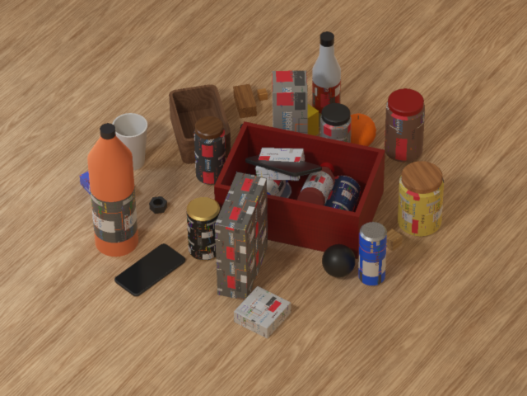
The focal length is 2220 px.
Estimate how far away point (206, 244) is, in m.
4.416
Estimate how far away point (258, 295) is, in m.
4.343
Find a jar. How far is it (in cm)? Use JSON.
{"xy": [421, 199], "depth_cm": 441.4}
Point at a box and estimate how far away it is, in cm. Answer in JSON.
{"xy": [262, 312], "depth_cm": 431.2}
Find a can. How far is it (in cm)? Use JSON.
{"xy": [202, 228], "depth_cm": 438.3}
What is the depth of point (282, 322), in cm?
433.4
